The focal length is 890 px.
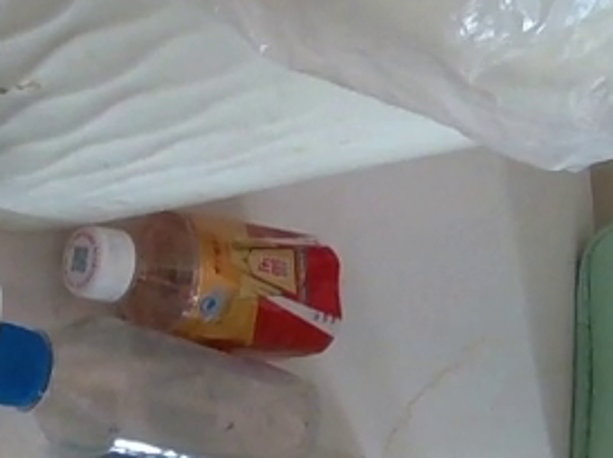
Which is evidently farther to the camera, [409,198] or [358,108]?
[409,198]

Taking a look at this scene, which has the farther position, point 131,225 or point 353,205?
point 353,205

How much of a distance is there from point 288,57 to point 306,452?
25.9 cm

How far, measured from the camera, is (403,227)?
1.901ft

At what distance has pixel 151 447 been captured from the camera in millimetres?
335

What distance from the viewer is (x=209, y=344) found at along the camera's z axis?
385 mm

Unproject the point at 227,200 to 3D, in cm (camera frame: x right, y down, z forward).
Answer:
(-4.1, -1.4, 46.2)

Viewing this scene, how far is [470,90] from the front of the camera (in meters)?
0.157

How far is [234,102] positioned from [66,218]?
143mm

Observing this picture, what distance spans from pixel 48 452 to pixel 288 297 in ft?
0.409

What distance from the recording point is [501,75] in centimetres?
15.3

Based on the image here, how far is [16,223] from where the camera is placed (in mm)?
336

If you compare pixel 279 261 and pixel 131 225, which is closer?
pixel 131 225

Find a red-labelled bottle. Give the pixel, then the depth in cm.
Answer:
[216,275], 36.7 cm

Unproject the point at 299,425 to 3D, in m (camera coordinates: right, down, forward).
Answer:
(-0.003, 0.087, 0.391)

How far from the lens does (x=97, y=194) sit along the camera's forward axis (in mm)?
288

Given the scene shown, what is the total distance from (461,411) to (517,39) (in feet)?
1.559

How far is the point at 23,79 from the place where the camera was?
230 mm
